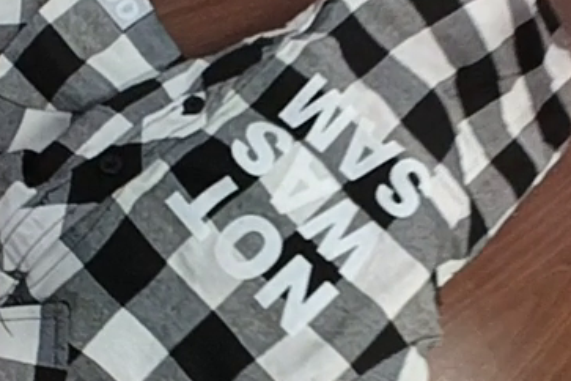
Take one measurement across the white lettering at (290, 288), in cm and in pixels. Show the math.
Real size ≈ 3.2 cm
Edges: (276, 274), (317, 315)
Apparent size = √((317 - 276)² + (315 - 274)²) = 58 px
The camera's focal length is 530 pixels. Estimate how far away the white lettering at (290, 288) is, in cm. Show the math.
Depth = focal length × real size / apparent size = 530 × 3.2 / 58 = 29.2 cm
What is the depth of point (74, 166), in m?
0.254
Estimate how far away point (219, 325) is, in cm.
28.9
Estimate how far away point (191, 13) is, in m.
0.364
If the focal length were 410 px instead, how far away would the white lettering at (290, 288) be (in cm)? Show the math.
Depth = focal length × real size / apparent size = 410 × 3.2 / 58 = 22.6 cm
